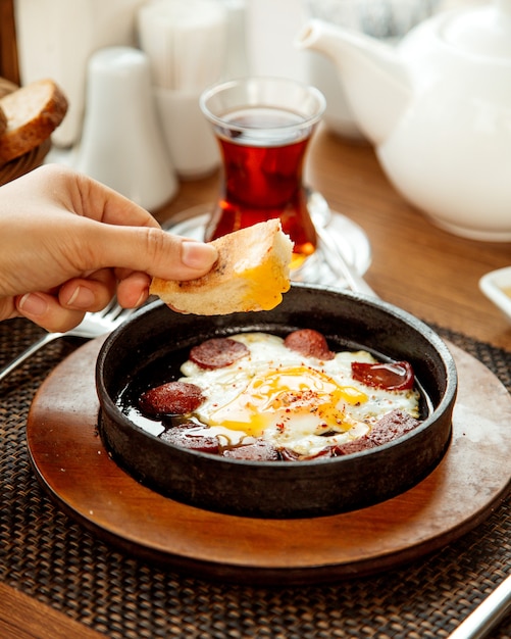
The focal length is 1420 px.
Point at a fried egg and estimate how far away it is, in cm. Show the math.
Position in the image: (290, 397)
Opposite edges: (182, 379), (418, 405)
Apparent size = √((418 - 182)² + (405 - 379)²) = 237 px
True size ≈ 10.6 cm
Depth = focal length × true size / apparent size = 1420 × 10.6 / 237 = 63.5 cm
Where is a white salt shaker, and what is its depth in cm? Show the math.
Position in the image: (125, 129)
Opposite edges: (107, 47), (146, 208)
Apparent size = √((146 - 107)² + (208 - 47)²) = 166 px
True size ≈ 10.2 cm
Depth = focal length × true size / apparent size = 1420 × 10.2 / 166 = 87.3 cm
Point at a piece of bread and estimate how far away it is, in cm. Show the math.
Position in the image: (237, 275)
Opposite edges: (171, 306), (292, 247)
Apparent size = √((292 - 171)² + (306 - 247)²) = 135 px
True size ≈ 5.8 cm
Depth = focal length × true size / apparent size = 1420 × 5.8 / 135 = 61.0 cm
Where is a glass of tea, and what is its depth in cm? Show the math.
Position in the image: (263, 155)
Opposite edges: (257, 78), (292, 265)
Apparent size = √((292 - 257)² + (265 - 78)²) = 190 px
True size ≈ 10.5 cm
Depth = focal length × true size / apparent size = 1420 × 10.5 / 190 = 78.5 cm
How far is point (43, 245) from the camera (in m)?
0.60
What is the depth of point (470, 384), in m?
0.66
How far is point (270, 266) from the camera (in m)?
0.60
